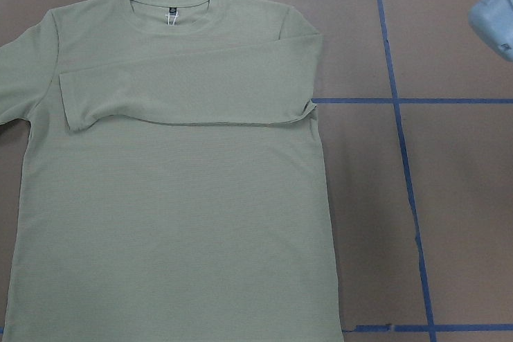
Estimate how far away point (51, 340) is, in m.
0.743
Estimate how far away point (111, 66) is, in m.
0.915
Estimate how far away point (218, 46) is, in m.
0.934
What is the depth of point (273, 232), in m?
0.810
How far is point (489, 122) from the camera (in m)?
0.892
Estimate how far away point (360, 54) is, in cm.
93.6
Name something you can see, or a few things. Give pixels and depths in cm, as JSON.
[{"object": "green long-sleeve shirt", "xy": [168, 187], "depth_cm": 83.4}]
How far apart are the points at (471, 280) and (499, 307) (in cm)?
5.5
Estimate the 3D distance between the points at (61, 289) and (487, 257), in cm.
69.6
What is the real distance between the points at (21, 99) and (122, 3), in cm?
28.1
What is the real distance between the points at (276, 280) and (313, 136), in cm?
26.2
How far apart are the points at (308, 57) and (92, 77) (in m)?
0.411
